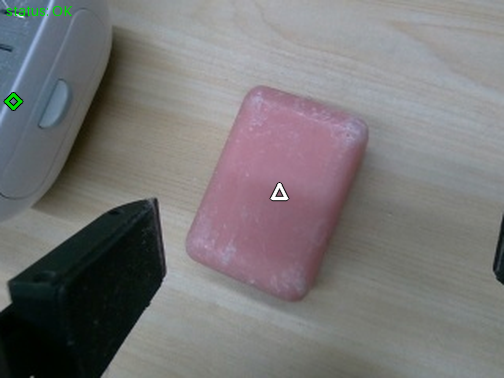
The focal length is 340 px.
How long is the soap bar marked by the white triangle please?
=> approximately 7.5 cm
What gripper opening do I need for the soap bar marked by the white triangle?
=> approximately 5.2 cm
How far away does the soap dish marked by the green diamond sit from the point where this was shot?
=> approximately 12.1 cm
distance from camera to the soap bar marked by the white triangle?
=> approximately 13.1 cm
